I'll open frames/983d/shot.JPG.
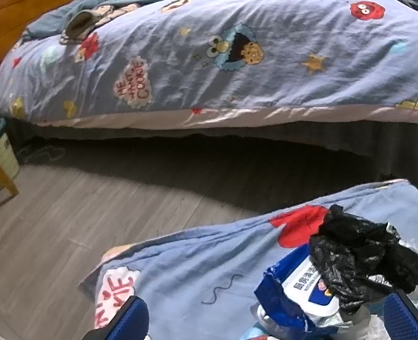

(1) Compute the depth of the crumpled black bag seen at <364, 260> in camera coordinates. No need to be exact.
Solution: The depth is 229 millimeters.
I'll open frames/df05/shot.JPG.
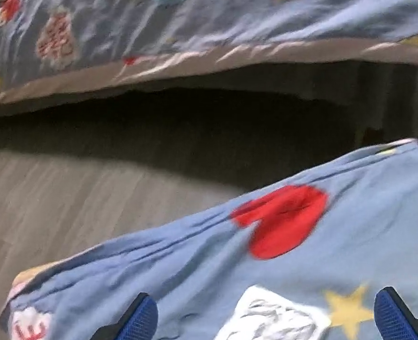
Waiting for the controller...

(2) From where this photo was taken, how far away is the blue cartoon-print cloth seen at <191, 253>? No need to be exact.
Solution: I'd estimate 235 millimeters.
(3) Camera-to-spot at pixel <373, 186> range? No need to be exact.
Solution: I'd estimate 262 millimeters.
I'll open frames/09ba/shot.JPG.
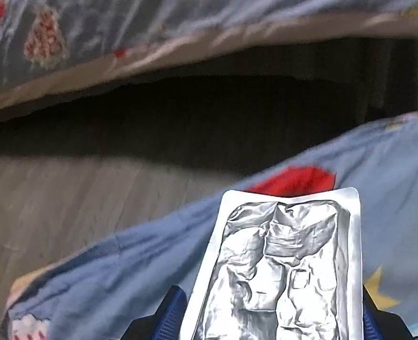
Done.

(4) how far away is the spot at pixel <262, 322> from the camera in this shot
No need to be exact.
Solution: That's 89 millimeters.
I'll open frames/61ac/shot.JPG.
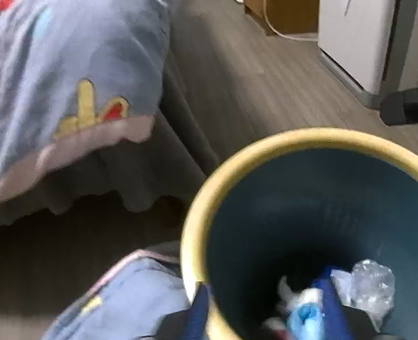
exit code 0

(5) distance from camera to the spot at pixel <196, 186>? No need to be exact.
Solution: 480 millimeters, roughly.
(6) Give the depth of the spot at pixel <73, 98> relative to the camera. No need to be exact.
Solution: The depth is 224 millimeters.
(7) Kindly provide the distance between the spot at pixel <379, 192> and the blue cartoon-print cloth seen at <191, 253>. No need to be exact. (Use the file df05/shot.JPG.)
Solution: Best guess: 192 millimeters.
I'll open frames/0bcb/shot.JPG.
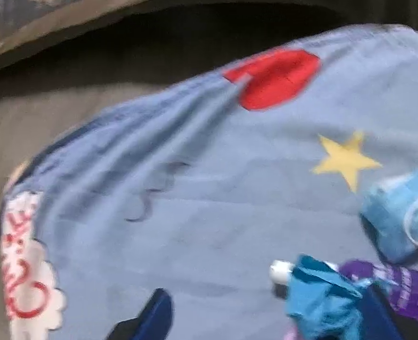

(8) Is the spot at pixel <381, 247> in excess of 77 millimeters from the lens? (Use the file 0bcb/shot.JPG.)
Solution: Yes.
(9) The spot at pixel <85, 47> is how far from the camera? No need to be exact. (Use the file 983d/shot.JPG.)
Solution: The camera is 932 millimeters from the spot at pixel <85, 47>.
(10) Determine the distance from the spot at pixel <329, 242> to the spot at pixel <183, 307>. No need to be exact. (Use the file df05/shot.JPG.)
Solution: The distance is about 135 millimeters.
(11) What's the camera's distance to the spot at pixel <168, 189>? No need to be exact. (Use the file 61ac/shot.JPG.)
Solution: Roughly 472 millimeters from the viewpoint.
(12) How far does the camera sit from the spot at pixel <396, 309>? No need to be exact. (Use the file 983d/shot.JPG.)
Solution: That's 81 millimeters.
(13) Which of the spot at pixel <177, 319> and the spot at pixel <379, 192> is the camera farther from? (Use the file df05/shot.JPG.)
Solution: Looks like the spot at pixel <379, 192>.
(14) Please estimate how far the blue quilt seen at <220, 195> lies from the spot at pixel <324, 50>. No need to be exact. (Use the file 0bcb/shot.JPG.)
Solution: It's about 180 millimeters.
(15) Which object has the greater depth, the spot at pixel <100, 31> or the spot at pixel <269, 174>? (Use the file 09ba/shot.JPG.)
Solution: The spot at pixel <100, 31>.
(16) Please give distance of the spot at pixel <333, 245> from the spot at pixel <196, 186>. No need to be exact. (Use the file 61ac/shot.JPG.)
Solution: The distance is about 236 millimeters.
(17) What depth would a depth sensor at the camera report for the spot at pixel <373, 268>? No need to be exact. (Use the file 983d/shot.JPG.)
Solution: The camera is 225 millimeters from the spot at pixel <373, 268>.
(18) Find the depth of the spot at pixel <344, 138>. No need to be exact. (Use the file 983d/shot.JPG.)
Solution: 630 millimeters.
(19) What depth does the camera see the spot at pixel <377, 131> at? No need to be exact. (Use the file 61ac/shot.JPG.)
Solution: The depth is 668 millimeters.
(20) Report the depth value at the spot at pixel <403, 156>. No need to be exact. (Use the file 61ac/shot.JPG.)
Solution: Somewhere near 251 millimeters.
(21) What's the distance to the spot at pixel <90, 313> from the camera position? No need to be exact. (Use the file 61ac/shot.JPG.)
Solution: 224 millimeters, roughly.
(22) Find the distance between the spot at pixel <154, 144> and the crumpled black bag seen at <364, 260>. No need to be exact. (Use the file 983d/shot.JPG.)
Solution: It comes to 986 millimeters.
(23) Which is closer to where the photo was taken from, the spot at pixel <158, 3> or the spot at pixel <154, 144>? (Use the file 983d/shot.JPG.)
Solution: The spot at pixel <158, 3> is in front.
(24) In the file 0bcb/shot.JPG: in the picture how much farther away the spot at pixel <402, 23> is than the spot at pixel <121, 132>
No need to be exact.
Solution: Approximately 184 millimeters.
